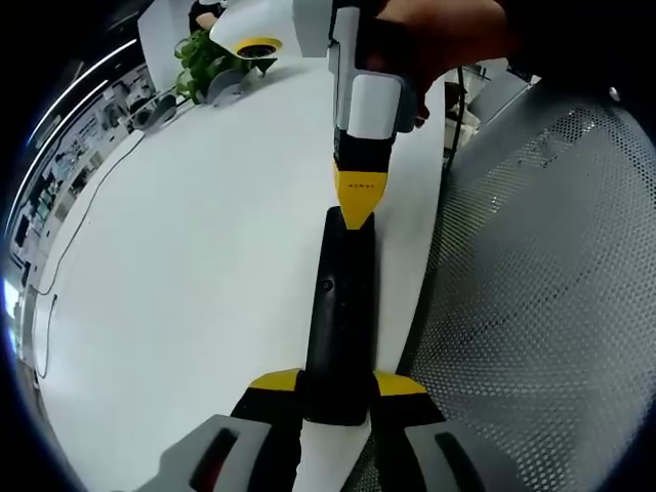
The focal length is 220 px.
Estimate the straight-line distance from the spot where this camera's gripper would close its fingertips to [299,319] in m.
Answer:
0.03

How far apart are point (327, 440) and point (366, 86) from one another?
0.18m

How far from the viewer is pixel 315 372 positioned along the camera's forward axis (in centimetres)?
11.2

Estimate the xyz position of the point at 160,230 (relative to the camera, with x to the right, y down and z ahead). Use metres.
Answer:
(-0.201, -0.038, 0.179)

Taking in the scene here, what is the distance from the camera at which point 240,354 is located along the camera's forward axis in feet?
0.41

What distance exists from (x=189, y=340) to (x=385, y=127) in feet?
0.61

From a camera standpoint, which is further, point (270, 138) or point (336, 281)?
point (270, 138)

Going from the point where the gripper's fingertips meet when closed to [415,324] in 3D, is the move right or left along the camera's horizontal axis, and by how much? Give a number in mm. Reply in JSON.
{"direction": "right", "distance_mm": 57}

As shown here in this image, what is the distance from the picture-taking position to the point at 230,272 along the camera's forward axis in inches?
6.08

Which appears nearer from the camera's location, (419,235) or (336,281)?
(336,281)

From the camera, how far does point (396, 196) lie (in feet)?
0.61

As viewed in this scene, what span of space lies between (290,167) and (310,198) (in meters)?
0.06

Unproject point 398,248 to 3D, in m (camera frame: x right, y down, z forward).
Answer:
(0.045, -0.012, 0.162)

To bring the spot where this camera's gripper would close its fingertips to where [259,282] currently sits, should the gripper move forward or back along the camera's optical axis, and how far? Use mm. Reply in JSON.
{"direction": "forward", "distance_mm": 26}

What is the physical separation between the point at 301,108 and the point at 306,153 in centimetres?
15.4

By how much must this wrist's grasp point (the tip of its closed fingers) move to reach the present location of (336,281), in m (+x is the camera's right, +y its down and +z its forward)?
(0.001, -0.040, 0.009)

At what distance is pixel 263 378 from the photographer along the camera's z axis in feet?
0.29

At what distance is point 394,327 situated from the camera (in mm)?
134

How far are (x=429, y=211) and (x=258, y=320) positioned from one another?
0.17 metres

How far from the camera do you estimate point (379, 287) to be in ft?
0.48

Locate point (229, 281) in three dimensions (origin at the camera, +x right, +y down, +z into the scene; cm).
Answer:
(-8.5, 1.3, 15.1)

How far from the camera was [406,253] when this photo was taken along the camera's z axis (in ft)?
0.52

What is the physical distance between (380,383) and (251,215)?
16.6cm

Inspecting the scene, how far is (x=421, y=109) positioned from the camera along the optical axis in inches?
4.13

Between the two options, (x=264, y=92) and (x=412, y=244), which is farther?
(x=264, y=92)

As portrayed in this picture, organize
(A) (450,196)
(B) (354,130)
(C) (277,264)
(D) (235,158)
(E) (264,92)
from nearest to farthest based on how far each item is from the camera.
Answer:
(B) (354,130) < (C) (277,264) < (A) (450,196) < (D) (235,158) < (E) (264,92)

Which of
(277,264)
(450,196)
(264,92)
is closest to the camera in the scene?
(277,264)
